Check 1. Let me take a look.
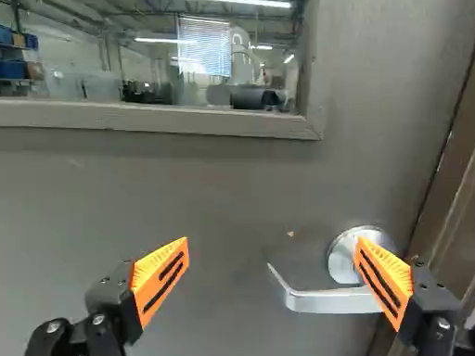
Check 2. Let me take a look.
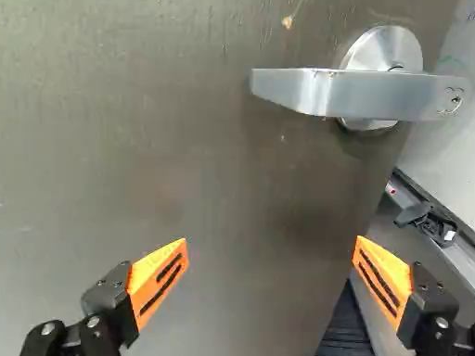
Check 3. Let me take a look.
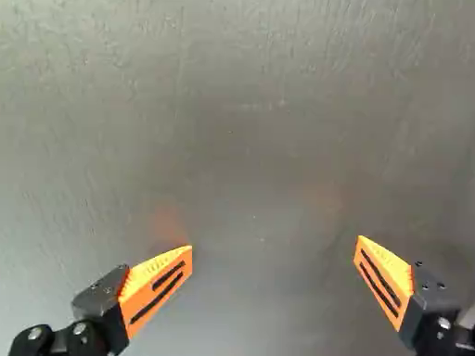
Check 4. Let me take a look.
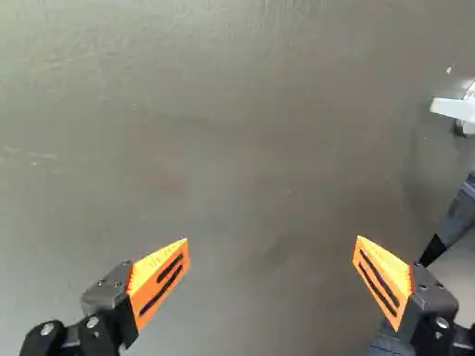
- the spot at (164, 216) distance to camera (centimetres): 27.0
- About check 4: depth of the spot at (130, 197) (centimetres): 25.7
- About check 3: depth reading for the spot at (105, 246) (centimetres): 17.0
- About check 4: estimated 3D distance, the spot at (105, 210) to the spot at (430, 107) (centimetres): 40.6
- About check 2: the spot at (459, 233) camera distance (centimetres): 48.6
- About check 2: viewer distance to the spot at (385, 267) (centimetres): 12.4
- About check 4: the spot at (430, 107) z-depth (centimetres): 25.7
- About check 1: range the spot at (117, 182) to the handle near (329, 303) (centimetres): 23.0
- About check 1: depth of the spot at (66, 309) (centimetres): 28.4
